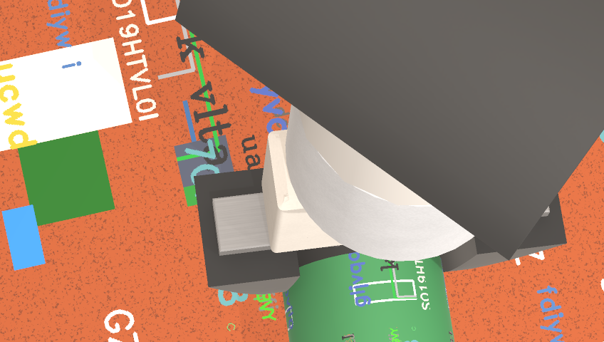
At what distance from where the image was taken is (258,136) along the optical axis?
41.06 inches

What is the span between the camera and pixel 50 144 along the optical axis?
3.407 feet

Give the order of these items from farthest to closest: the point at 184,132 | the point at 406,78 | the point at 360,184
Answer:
the point at 184,132 > the point at 360,184 > the point at 406,78

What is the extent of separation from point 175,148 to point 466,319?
0.508 feet

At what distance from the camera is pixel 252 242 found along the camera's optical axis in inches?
29.52

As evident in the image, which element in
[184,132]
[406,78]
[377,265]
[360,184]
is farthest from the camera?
[184,132]

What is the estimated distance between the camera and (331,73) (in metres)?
0.54

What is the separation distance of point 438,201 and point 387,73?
0.04 meters

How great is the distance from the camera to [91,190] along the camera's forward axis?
103.4 cm

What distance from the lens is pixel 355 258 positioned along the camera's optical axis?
81.0 centimetres

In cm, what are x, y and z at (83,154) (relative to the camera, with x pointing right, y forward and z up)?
(-10.0, 103.8, 0.8)

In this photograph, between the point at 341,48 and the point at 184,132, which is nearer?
the point at 341,48

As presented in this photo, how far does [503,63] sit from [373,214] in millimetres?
131

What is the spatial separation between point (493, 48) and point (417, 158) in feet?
0.12

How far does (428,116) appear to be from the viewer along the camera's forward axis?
53.5cm

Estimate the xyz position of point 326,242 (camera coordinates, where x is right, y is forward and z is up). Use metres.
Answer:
(0.008, 0.742, -0.024)

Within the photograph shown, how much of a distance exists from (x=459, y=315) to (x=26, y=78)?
0.746 ft

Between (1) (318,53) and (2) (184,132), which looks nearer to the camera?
(1) (318,53)

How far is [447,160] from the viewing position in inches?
21.21

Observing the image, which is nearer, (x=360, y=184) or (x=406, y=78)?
(x=406, y=78)

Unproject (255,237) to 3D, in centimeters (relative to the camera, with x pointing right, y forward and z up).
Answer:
(-1.5, 75.0, -2.2)

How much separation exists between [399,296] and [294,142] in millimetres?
159

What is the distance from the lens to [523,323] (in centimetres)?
102.8
